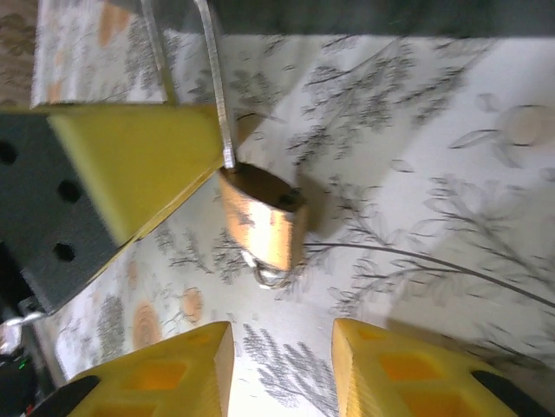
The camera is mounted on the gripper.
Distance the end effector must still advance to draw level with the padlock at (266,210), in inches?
0.5 inches
